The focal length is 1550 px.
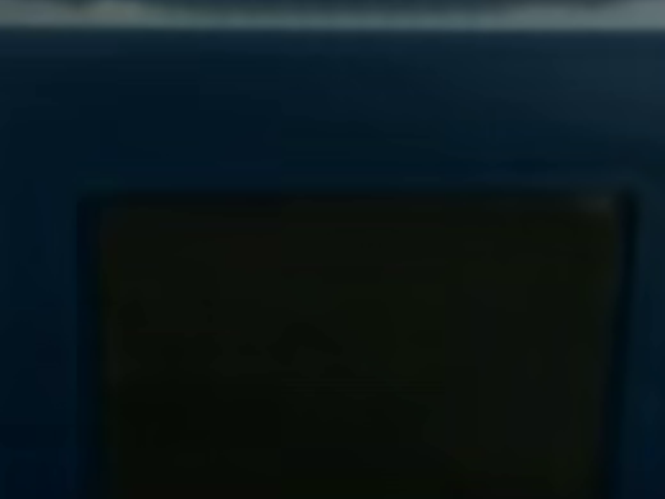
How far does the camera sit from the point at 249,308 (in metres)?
0.085

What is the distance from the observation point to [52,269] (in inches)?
3.29

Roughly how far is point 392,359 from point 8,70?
1.03 inches

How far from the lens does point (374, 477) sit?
0.089m

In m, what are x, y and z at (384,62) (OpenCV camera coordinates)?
(0.003, -0.010, 0.082)

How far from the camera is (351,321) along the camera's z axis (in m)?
0.086

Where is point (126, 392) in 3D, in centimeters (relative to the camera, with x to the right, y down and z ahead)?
(-1.1, 0.8, 8.6)

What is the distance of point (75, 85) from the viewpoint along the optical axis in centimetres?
8.1

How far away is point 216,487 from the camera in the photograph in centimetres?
8.8

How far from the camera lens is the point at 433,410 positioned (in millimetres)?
88

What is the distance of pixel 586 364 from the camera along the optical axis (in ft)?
0.288

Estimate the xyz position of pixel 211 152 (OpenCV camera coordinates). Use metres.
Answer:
(-0.006, -0.005, 0.082)

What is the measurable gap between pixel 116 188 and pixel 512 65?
0.072 feet

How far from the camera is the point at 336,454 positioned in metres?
0.088
